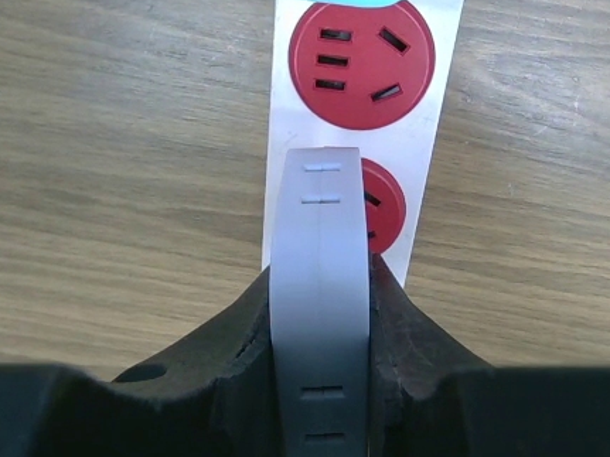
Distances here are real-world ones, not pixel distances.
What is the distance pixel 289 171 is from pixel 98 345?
0.163 meters

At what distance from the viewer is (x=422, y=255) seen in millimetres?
203

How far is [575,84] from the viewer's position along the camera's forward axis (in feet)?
0.541

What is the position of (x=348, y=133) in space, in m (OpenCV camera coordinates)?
(0.012, -0.026, 0.149)

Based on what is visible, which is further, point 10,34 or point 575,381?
point 10,34

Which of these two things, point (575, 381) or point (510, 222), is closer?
point (575, 381)

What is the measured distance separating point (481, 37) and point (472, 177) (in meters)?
0.047

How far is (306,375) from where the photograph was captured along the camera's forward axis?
0.297 ft

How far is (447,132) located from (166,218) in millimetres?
103

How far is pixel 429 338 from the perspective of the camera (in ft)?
0.293

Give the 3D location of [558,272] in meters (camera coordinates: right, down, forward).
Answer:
(0.095, 0.017, 0.203)

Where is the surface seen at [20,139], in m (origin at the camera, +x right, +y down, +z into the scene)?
(-0.094, -0.030, 0.191)

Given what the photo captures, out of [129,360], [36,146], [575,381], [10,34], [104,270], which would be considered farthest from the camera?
[129,360]

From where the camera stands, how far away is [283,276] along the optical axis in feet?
0.310

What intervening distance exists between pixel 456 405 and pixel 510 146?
0.524 feet

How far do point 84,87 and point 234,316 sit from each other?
0.112 m

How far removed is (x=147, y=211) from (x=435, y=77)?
11.4 centimetres

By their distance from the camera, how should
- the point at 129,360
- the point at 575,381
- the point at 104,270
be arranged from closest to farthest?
the point at 575,381 < the point at 104,270 < the point at 129,360

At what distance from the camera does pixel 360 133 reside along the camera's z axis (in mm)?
149

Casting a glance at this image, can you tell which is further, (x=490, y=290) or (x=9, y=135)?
(x=490, y=290)

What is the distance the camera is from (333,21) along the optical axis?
132 mm

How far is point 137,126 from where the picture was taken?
185mm

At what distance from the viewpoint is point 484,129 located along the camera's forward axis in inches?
6.91
